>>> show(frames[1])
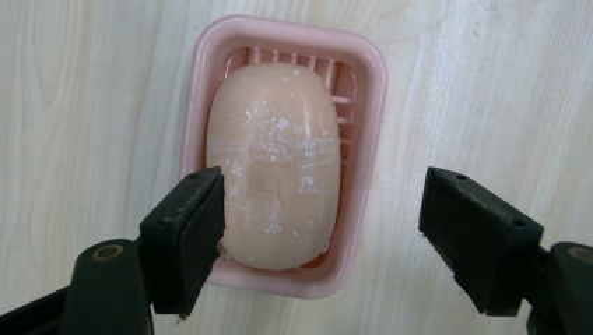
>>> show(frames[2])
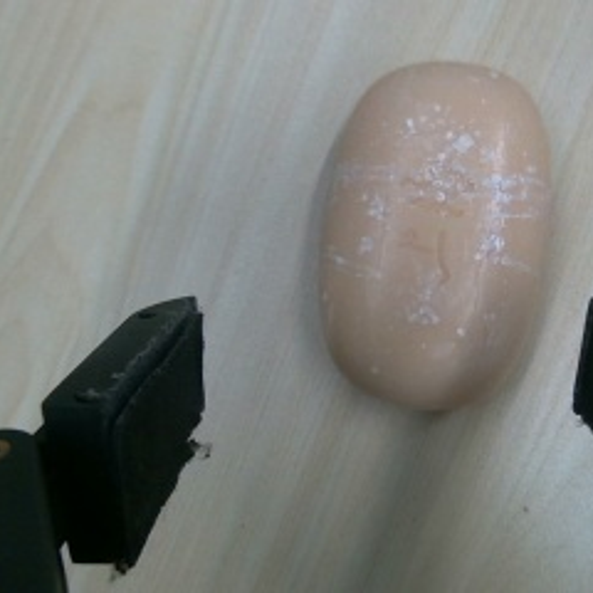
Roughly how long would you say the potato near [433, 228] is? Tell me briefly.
About 9.0 cm, I think.
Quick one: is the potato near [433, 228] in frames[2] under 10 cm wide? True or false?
true
